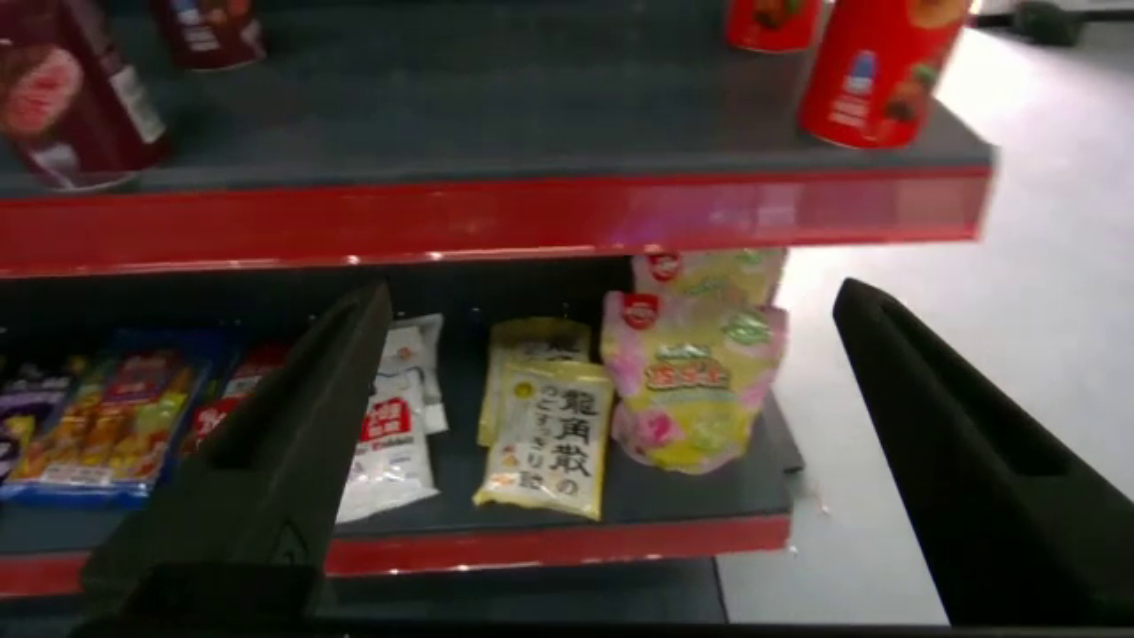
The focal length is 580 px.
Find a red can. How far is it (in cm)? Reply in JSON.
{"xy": [886, 71], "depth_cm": 28.7}
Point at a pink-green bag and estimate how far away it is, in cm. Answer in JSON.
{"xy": [690, 383], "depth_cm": 58.2}
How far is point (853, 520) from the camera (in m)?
1.248
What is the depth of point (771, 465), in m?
0.675
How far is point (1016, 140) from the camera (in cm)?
217.8
